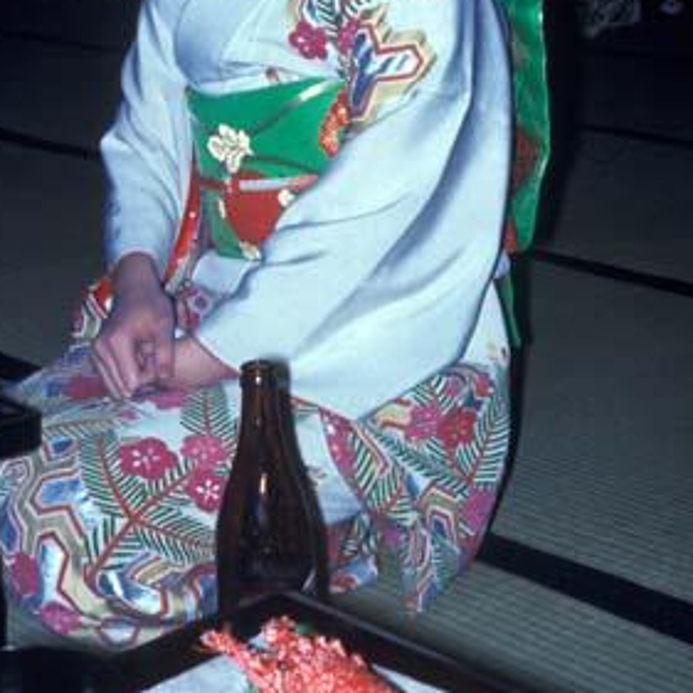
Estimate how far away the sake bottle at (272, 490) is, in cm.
165.7
